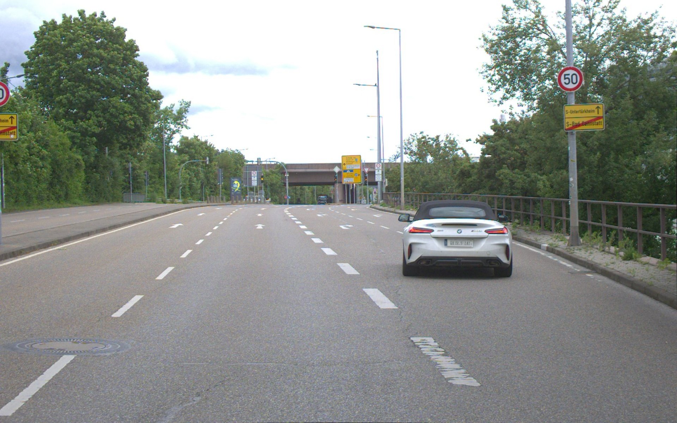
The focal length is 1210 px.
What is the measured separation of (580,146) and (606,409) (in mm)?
26602

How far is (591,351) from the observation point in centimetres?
1145

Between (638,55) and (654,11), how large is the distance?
5.33 feet

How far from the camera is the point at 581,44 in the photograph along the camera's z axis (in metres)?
36.7

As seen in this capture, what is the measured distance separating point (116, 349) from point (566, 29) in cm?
2977

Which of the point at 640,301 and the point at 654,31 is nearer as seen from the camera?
the point at 640,301

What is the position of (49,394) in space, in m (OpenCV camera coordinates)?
(-2.09, 1.36, 8.81)

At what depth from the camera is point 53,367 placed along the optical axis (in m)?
10.1

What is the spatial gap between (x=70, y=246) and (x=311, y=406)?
71.3ft

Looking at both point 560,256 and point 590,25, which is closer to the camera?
point 560,256

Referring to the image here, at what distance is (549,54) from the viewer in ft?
130

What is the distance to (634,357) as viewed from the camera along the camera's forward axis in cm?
1110

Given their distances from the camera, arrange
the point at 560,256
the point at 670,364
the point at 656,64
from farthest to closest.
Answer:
the point at 656,64
the point at 560,256
the point at 670,364

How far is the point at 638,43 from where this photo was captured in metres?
36.4

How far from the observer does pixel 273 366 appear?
1031 cm

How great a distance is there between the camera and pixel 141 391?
8.95m

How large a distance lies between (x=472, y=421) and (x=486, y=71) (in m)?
32.8

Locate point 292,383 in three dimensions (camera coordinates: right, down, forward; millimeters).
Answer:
(-342, 1363, 9388)

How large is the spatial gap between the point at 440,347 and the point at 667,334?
283 centimetres

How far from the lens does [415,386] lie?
30.6 feet

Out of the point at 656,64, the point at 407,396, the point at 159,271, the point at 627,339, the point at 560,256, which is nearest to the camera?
the point at 407,396

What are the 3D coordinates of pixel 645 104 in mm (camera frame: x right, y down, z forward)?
(10160, -3361, 39644)

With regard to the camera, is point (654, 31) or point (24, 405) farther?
point (654, 31)
